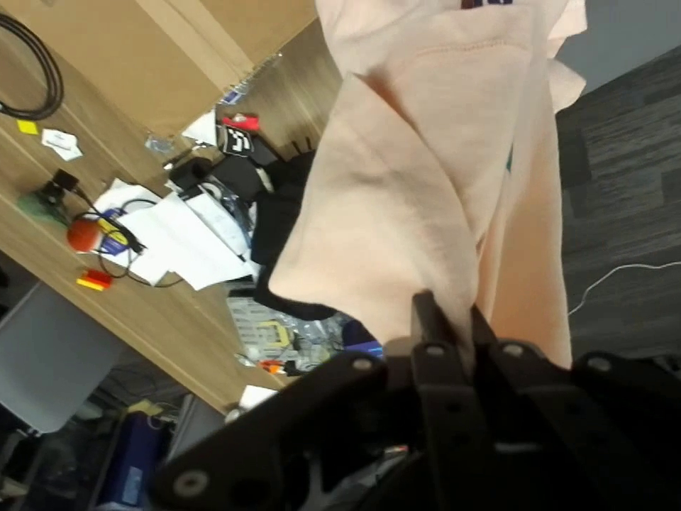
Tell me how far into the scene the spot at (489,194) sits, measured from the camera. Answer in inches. 6.7 inches
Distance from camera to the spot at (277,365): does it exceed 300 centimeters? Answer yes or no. no
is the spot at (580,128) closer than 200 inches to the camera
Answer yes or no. yes
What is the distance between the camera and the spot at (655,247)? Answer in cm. 221.8 centimeters
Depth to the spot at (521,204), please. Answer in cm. 19.1 centimeters
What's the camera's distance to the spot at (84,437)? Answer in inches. 136.9 inches
